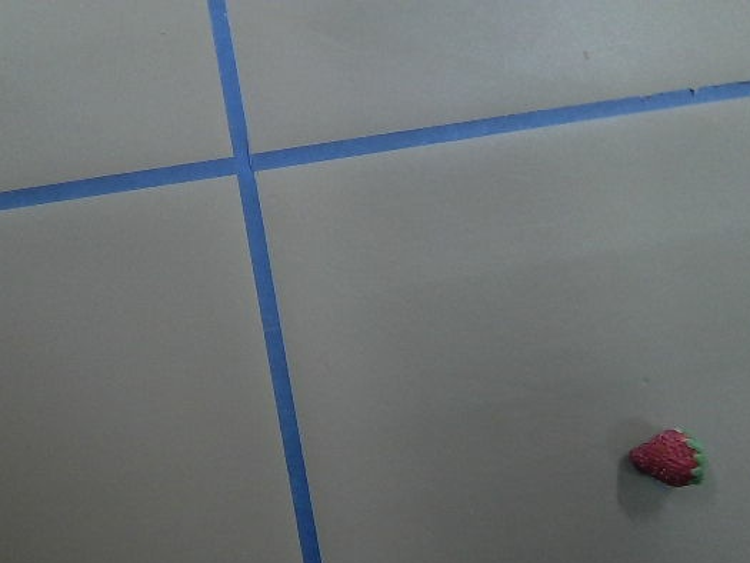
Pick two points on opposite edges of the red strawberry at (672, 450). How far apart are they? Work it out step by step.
True size ≈ 2.9 cm
Edges: (659, 479), (682, 432)
Size in pixels = √((682 − 659)² + (479 − 432)²) = 52 px
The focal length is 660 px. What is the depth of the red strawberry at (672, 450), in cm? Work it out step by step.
Depth = focal length × true size ÷ size in pixels = 660 × 2.9 ÷ 52 = 36.8 cm
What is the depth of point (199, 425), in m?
0.365
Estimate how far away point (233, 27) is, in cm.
37.2
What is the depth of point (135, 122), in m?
0.367
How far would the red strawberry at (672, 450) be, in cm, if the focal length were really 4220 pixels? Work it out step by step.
Depth = focal length × true size ÷ size in pixels = 4220 × 2.9 ÷ 52 = 235.3 cm
